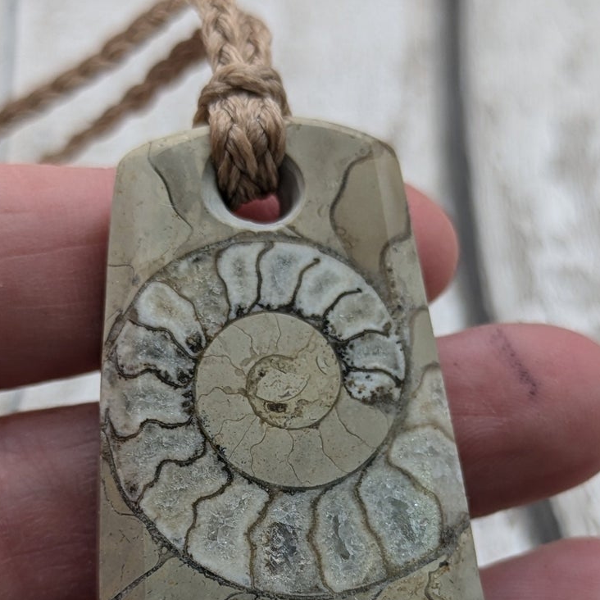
<question>Depth to the spiral fossil at (279, 421), please. Give it in millimeters. Answer in JSON.</question>
<answer>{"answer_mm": 145}</answer>
<question>Give me the depth of the cord knot at (245, 129). Give it in millimeters. Answer in JSON.</question>
<answer>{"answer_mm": 150}</answer>
<question>distance from camera to the stone pendant at (285, 498)? Give it in millimeters. Answer in JSON.</question>
<answer>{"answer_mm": 143}</answer>
<question>From the viewpoint of this shot, is the surface at (443, 521) under 300 mm away? Answer in JSON.</question>
<answer>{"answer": true}</answer>
<question>Tell me how far it is between the spiral fossil at (279, 421) and the cord knot at (245, 129). Give it in millimeters. Answer in JSON.</question>
<answer>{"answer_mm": 27}</answer>
<question>What's the as-the-crow-flies distance from the stone pendant at (285, 498) to the surface at (405, 311)? Give it in millimeters. Answer in JSON.</question>
<answer>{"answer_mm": 21}</answer>
<question>How much distance separates the camera from the surface at (405, 311)? Give it in millimeters. Answer in JSON.</question>
<answer>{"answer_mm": 150}</answer>
<question>Would the surface at (132, 479) be more than 200 mm from the camera in this shot? Answer in JSON.</question>
<answer>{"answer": false}</answer>
